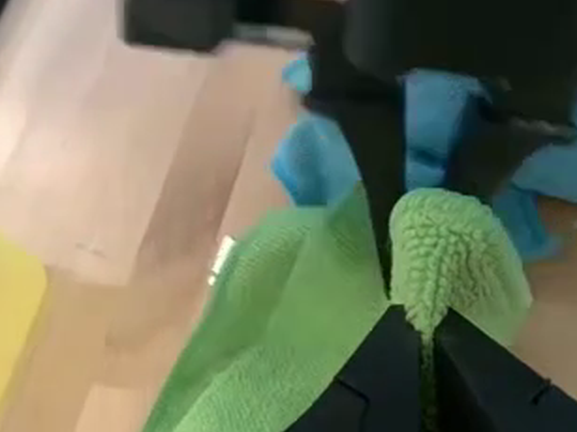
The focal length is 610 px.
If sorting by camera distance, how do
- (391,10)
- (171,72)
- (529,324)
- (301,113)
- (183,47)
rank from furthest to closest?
1. (171,72)
2. (301,113)
3. (529,324)
4. (183,47)
5. (391,10)

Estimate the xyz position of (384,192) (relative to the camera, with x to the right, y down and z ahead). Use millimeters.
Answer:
(31, -7, 191)

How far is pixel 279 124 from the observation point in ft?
1.046

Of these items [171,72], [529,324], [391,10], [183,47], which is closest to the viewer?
[391,10]

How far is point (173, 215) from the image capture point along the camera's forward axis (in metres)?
0.323

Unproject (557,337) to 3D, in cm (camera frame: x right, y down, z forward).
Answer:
(9.4, 4.2, 20.1)

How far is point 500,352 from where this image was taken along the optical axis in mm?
83

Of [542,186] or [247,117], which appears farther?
[247,117]

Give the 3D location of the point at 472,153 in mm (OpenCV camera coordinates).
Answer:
(55, -19, 176)

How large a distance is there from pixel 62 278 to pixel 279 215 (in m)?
0.145

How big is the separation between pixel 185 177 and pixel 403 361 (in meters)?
0.266

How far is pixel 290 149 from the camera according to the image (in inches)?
11.03

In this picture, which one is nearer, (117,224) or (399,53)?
(399,53)

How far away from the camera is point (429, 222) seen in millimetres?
115

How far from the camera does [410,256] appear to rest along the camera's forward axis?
0.111m

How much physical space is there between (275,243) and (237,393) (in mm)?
61

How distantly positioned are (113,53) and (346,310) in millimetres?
277

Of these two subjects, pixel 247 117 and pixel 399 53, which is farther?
pixel 247 117

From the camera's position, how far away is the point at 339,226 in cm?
24.1

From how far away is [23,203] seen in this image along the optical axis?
1.278ft

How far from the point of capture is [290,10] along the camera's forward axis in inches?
6.97

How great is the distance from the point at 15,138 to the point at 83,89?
0.056 metres

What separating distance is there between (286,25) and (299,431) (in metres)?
0.138
